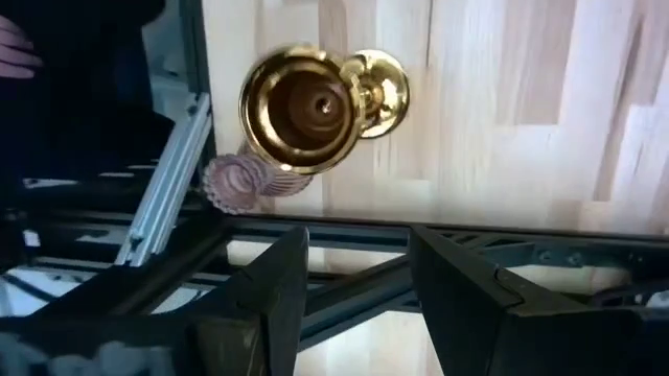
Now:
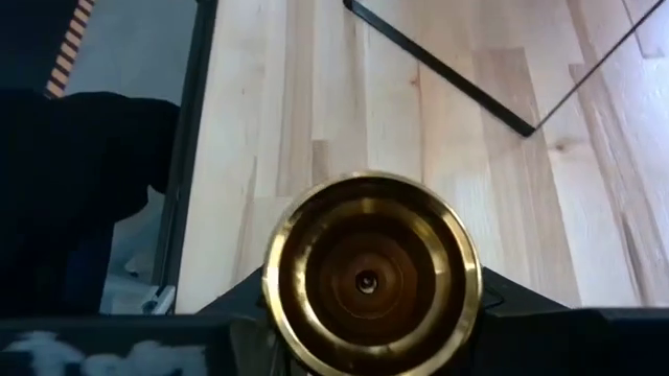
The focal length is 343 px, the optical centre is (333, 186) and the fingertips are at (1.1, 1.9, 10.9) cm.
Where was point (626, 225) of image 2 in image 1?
[640, 24]
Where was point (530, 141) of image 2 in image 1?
out of view
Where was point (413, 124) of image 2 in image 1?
out of view
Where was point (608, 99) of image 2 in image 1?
out of view
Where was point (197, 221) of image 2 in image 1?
[214, 24]
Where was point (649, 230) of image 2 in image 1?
[662, 29]
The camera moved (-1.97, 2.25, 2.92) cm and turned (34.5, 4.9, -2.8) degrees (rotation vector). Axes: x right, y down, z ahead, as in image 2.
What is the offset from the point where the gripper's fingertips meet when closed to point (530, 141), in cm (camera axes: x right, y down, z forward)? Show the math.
Match in image 1: out of view, so can't triangulate
Estimated depth: about 25.7 cm
Right of the camera = (x - centre x) * depth / focal length = (530 - 333) * 25.7 / 343 = 14.8 cm
Down from the camera = (y - centre y) * depth / focal length = (141 - 186) * 25.7 / 343 = -3.4 cm
Offset = (right, down, depth) - fingertips = (14.8, -3.4, 25.7) - (1.1, 1.9, 10.9) = (13.7, -5.3, 14.8) cm
Between the fingers? no
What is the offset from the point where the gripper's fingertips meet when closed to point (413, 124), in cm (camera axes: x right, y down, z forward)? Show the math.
Match in image 1: out of view, so can't triangulate
Estimated depth: about 27.2 cm
Right of the camera = (x - centre x) * depth / focal length = (413 - 333) * 27.2 / 343 = 6.3 cm
Down from the camera = (y - centre y) * depth / focal length = (124 - 186) * 27.2 / 343 = -4.9 cm
Offset = (right, down, depth) - fingertips = (6.3, -4.9, 27.2) - (1.1, 1.9, 10.9) = (5.2, -6.8, 16.3) cm
Between the fingers? no
